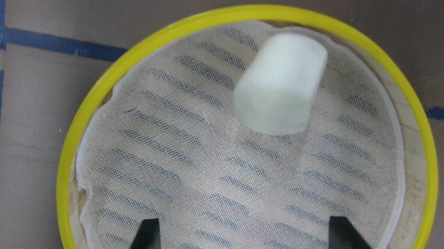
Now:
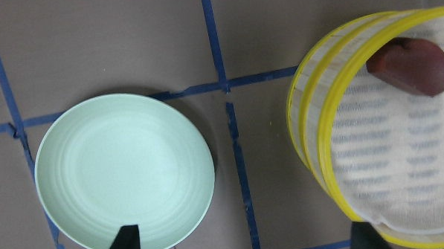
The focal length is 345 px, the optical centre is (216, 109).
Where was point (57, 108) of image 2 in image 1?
out of view
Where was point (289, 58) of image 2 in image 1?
[124, 33]
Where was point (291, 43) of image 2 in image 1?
[134, 9]
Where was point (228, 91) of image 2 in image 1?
[2, 47]
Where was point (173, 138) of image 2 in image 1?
out of view
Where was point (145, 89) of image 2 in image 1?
out of view
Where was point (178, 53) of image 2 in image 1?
out of view
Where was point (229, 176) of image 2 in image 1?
out of view
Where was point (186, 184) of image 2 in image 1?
out of view
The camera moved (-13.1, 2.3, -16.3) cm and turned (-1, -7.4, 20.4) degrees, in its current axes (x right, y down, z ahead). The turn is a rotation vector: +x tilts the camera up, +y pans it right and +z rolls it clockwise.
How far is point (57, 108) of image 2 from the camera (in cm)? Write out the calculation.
Match in image 1: out of view, so can't triangulate
Estimated depth ≈ 40.0 cm
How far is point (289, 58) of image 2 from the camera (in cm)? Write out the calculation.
Match in image 1: (124, 33)
Lens distortion: small
Without the rotation = (124, 33) rotated by (1, 7.4, -20.4) degrees = (148, 57)
Shift in x = 148 − 289 = -141 px
Pixels from centre = 148 − 216 = -68 px
Depth = (focal length × move right − pixels from centre × move ahead) ÷ shift = (345 × (-13.1) − (-68) × (-16.3)) ÷ (-141) = (-4519.5 − 1108.4) ÷ (-141) = -5627.9 ÷ (-141) = 39.9 cm
